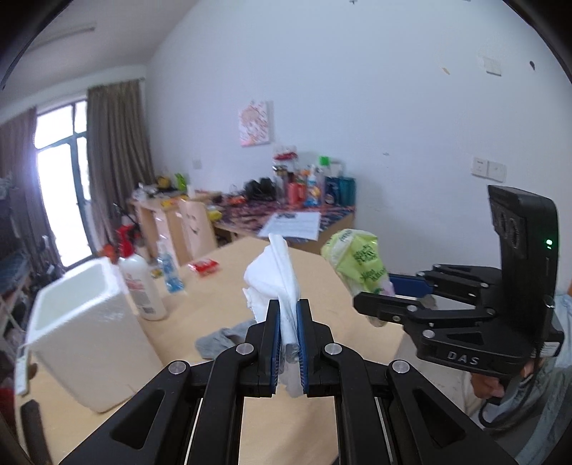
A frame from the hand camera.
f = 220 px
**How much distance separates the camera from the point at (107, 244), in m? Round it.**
Close to 2.40 m.

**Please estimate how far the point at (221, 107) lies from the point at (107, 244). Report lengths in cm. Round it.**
approx 250 cm

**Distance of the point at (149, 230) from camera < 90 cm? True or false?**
False

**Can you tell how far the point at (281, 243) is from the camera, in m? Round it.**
The point at (281, 243) sits about 0.16 m away.

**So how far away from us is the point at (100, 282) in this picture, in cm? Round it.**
The camera is 28 cm from the point at (100, 282).

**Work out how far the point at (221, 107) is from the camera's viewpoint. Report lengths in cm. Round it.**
Approximately 148 cm.

